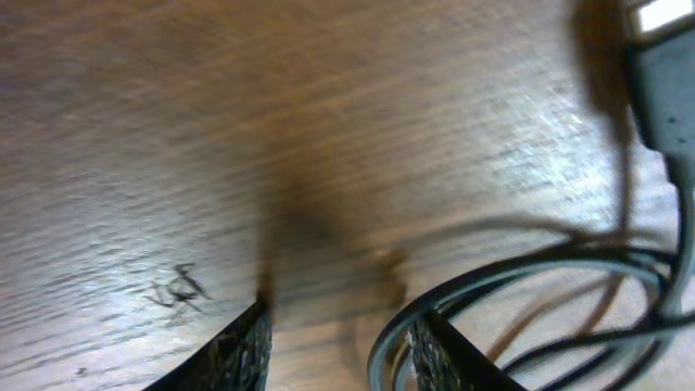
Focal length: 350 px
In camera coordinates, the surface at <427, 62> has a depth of 6.6 cm.
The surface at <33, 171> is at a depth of 6.8 cm.
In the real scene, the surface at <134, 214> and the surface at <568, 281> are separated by 11.6 cm, point to point.
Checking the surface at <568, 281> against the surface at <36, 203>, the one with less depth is the surface at <36, 203>.
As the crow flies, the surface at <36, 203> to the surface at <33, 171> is 0.8 cm.
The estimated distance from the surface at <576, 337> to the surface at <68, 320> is 15.3 cm.
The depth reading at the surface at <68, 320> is 8.9 cm.
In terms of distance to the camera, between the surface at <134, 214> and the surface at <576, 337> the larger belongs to the surface at <576, 337>.
